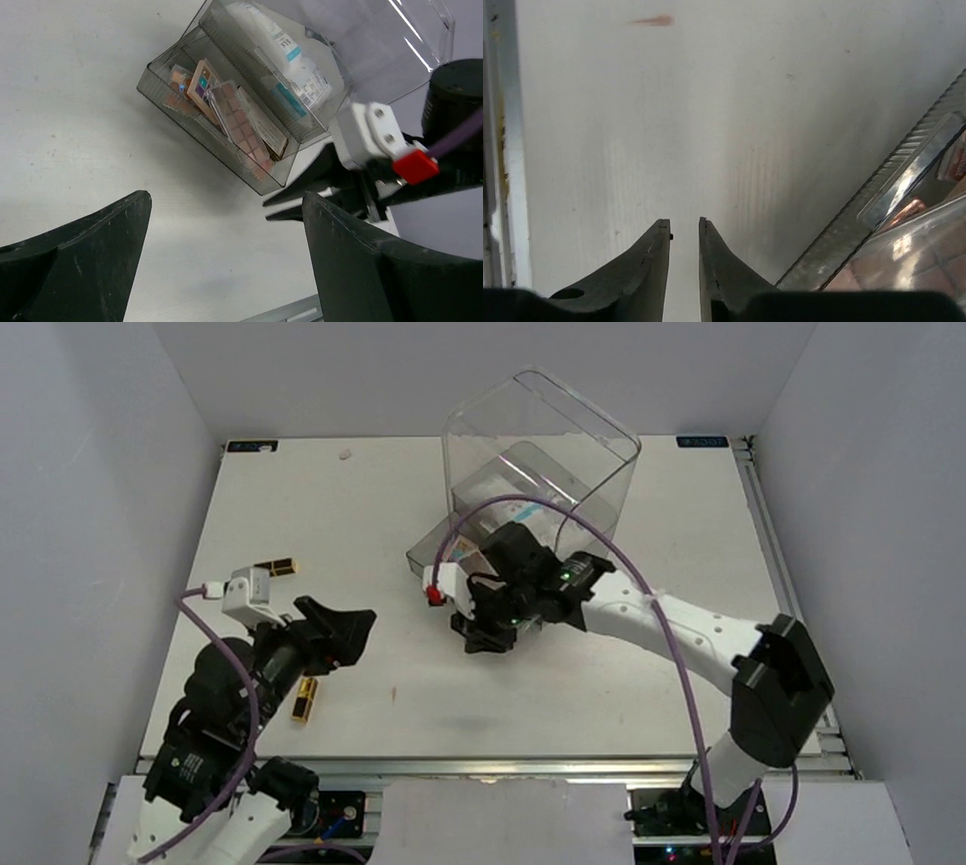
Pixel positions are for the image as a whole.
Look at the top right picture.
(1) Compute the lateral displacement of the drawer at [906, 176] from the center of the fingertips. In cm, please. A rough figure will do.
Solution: right 11
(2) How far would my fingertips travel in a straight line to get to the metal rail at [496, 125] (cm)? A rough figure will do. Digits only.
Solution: 22
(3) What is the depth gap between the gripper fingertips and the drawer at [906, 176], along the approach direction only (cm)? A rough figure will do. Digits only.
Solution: 3
